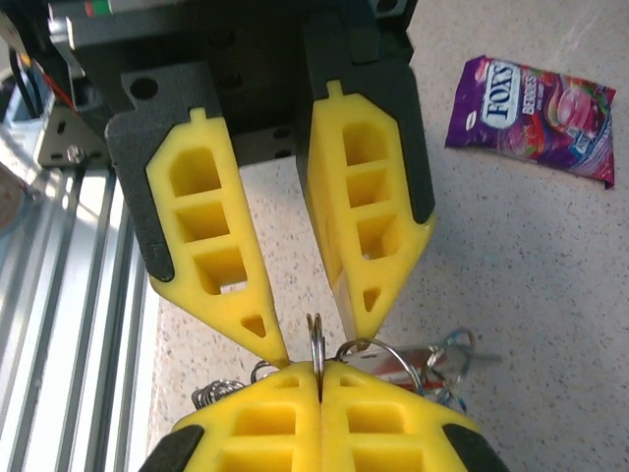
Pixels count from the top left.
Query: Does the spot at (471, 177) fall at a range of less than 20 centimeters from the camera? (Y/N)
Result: N
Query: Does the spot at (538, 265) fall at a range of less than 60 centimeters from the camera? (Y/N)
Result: Y
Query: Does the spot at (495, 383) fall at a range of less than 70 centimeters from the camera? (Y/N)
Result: Y
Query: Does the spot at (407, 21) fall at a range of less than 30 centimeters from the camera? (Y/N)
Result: Y
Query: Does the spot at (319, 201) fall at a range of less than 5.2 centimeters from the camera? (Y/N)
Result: N
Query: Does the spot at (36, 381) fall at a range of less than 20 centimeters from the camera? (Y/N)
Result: N
